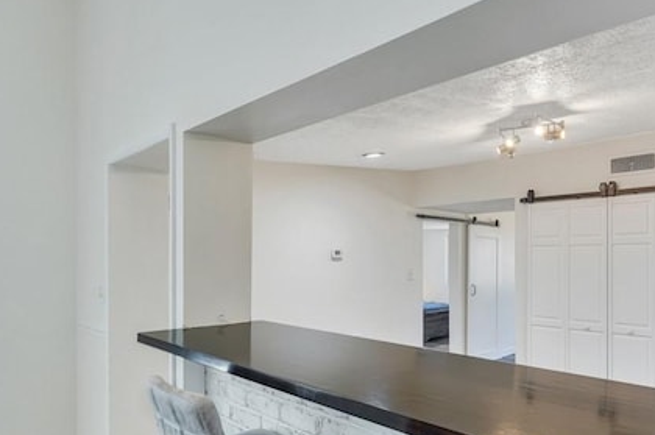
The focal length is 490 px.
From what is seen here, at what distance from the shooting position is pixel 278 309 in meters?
4.96

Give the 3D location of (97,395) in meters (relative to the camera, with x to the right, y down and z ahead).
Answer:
(-1.51, 1.18, 3.18)

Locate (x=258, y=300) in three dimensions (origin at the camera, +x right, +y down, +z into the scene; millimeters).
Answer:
(-685, 830, 4827)

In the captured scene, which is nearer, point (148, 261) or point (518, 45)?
point (518, 45)

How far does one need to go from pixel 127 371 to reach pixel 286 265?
7.33 ft

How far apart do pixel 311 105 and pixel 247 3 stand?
1.46ft

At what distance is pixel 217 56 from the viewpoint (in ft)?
6.82

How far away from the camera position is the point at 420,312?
614 cm

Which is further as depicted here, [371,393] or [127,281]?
[127,281]

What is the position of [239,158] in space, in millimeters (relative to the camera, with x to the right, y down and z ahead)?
(-426, -280, 2433)

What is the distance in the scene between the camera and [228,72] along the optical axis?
199 centimetres

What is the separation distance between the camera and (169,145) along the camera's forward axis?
8.04 feet

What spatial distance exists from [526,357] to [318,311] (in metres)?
2.20

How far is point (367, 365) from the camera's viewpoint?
144cm

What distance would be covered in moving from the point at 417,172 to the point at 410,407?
5311mm

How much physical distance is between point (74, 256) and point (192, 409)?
2.73m

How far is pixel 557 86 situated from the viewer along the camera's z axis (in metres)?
2.98

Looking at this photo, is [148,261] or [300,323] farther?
[300,323]

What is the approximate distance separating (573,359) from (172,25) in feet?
14.0

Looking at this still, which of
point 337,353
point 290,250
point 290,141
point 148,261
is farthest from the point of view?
point 290,250

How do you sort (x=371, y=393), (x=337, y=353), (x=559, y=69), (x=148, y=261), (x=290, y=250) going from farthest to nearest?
(x=290, y=250), (x=148, y=261), (x=559, y=69), (x=337, y=353), (x=371, y=393)

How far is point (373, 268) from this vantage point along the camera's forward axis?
18.9 feet

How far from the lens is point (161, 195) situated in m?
3.36
